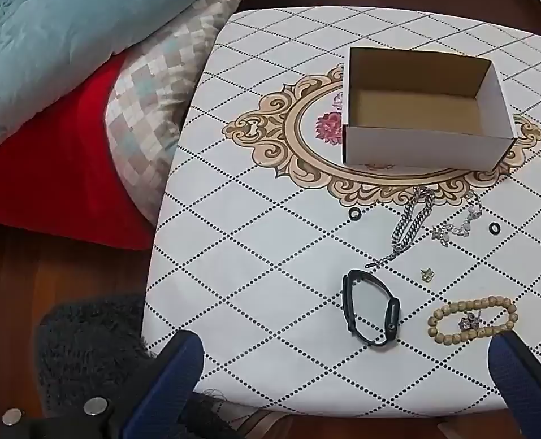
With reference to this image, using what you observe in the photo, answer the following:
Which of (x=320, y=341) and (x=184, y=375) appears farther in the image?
(x=320, y=341)

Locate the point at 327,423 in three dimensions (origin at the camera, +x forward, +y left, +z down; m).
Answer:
(0.638, -0.102, 0.432)

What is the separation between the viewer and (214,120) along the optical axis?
0.424 meters

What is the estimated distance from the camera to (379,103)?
387 mm

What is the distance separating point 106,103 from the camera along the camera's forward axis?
424 millimetres

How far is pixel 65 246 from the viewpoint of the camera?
95.2cm

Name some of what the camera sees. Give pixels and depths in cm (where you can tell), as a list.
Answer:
- black watch (371,308): 30.6 cm
- silver chain (412,224)
- empty white cardboard box (426,130): 28.8 cm
- patterned table (251,277): 34.0 cm
- wooden bead bracelet (471,320)
- tiny charm (427,274): 30.3 cm

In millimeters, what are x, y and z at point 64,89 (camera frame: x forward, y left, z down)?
(406, 302, -180)

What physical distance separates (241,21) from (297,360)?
1.637 ft

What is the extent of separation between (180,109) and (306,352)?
1.250ft

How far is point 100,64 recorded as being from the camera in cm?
42.1

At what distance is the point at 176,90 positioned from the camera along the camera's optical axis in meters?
0.480

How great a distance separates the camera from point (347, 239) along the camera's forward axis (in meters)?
0.335

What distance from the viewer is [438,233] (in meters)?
0.317

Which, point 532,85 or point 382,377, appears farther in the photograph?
point 532,85

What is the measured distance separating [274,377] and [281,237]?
13.8 centimetres

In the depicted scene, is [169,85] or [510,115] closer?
[510,115]

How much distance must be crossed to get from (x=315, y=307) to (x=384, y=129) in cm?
17.9
